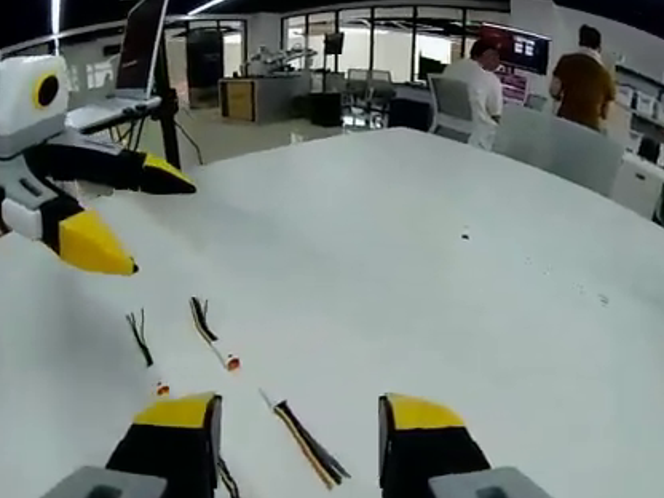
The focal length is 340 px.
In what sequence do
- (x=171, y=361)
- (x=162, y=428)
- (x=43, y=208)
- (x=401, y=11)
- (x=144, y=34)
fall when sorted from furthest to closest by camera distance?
(x=401, y=11) > (x=144, y=34) > (x=171, y=361) > (x=43, y=208) > (x=162, y=428)

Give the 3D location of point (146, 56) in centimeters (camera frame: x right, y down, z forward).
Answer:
(-34.0, -37.0, 48.7)

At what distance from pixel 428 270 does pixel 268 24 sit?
666.9 centimetres

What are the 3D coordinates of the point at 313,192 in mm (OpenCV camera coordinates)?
(-29, -92, 539)

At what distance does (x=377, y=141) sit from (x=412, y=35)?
17.330ft

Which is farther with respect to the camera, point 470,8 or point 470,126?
point 470,8

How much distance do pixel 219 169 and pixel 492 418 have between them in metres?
0.619

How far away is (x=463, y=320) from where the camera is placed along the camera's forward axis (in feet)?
0.972

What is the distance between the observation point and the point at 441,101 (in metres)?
2.236

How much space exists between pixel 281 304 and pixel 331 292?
0.050m

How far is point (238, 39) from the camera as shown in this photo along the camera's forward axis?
5.164 m

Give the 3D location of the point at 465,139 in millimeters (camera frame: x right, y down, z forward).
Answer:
(949, -756, 2141)

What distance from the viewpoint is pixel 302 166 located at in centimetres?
65.7

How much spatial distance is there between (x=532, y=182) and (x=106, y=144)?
83.3 centimetres

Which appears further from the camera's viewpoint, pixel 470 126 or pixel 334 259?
pixel 470 126

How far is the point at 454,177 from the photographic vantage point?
655 millimetres

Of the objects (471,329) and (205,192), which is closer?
(471,329)

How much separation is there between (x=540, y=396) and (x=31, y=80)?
0.440m

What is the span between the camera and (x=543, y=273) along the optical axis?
0.369 m

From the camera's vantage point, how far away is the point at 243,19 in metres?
5.049

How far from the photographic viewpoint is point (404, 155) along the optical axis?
2.541 feet

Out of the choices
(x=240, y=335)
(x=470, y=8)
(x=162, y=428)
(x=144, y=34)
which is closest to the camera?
(x=162, y=428)

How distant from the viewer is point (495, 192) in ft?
2.001
